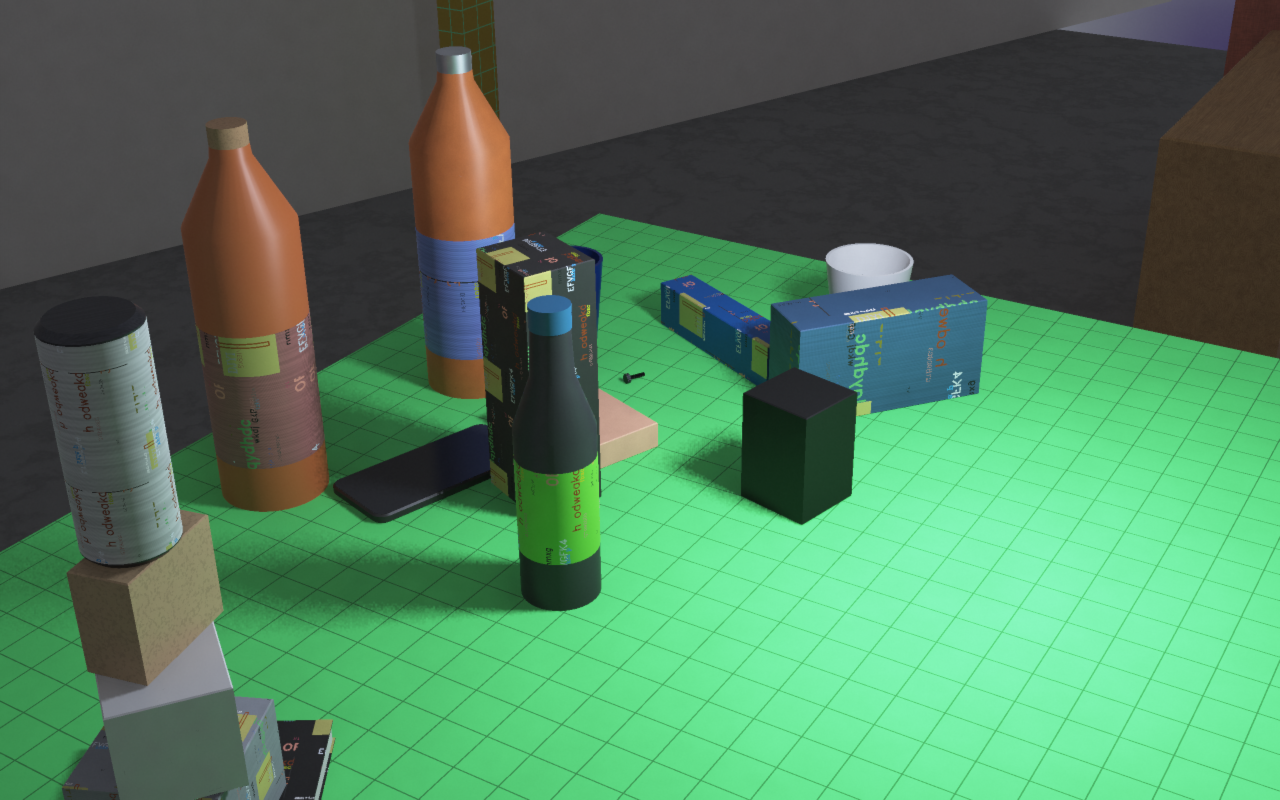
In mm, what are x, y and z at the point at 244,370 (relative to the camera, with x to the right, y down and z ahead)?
(-305, -23, 1220)

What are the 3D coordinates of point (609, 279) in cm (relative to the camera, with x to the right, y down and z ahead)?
(-3.3, -12.9, 169.3)

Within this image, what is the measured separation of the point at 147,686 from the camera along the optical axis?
83.6cm

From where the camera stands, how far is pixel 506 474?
1.28 meters

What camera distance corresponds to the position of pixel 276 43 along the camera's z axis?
3869 millimetres

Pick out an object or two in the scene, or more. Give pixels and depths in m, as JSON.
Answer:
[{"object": "box", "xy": [798, 444], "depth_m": 1.221}]

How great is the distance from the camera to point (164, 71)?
3.73 m

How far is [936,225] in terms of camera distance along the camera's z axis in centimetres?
396.2

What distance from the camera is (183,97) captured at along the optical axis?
148.67 inches

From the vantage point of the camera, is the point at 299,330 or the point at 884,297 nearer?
the point at 299,330

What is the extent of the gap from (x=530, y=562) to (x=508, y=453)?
0.15 metres

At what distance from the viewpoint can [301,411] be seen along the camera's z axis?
125.6 cm

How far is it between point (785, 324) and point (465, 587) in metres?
0.38

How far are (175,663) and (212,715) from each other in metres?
0.04

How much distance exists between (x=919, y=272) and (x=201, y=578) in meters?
2.99

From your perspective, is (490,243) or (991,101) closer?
(490,243)

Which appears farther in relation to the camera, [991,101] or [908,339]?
[991,101]

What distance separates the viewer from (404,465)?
4.351 feet
